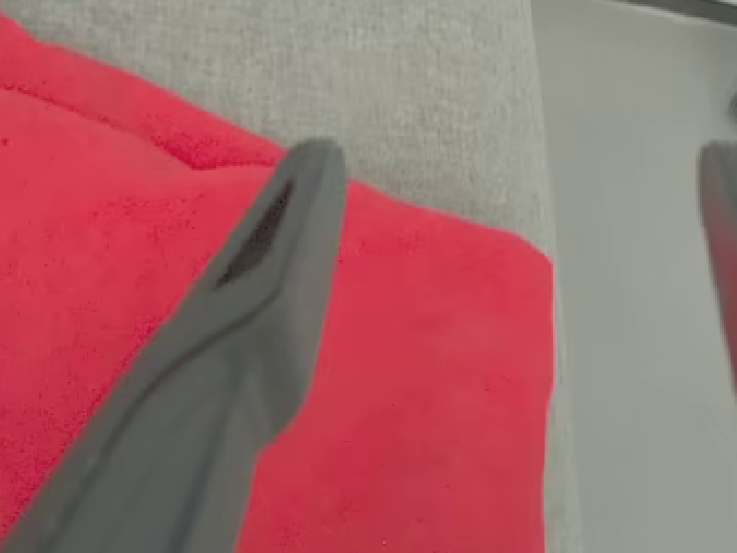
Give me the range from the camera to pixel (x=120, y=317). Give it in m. Somewhere near 0.20 metres.
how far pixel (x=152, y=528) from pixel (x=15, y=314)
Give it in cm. The distance is about 13 centimetres.
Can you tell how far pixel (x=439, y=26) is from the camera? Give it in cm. Looks like 28 centimetres.
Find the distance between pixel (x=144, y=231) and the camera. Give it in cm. Roughly 20 centimetres.
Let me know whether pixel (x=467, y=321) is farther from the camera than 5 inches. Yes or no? Yes
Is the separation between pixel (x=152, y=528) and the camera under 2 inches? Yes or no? No
